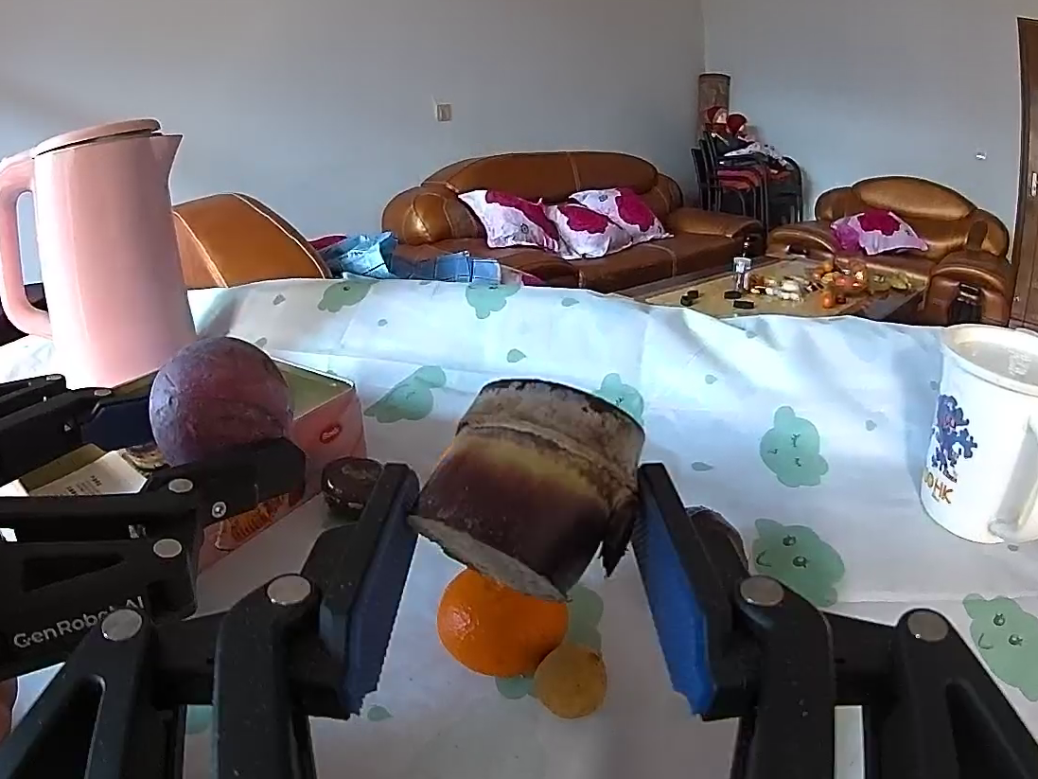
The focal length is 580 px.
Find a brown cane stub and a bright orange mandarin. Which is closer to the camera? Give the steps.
Brown cane stub: at (531, 486), depth ≈ 10.0 cm
Bright orange mandarin: at (500, 630), depth ≈ 18.0 cm
Comparison: 10.0 < 18.0
Answer: brown cane stub
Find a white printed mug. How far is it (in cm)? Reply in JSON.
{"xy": [1010, 392], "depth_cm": 19.8}
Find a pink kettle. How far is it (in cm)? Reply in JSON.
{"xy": [115, 314], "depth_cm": 38.2}
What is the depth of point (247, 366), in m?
0.166
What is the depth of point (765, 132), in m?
4.038
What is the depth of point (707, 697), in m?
0.061
